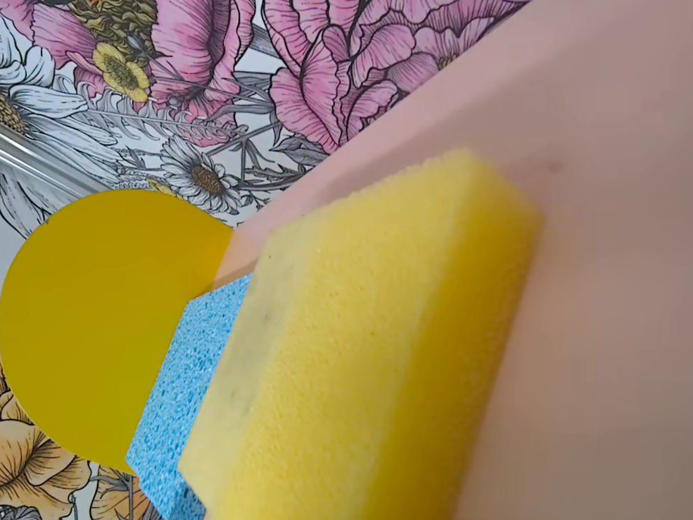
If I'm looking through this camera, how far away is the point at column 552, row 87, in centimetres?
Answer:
14.7 cm
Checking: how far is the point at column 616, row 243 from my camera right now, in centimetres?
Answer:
10.6 cm
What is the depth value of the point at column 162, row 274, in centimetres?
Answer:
35.7 cm
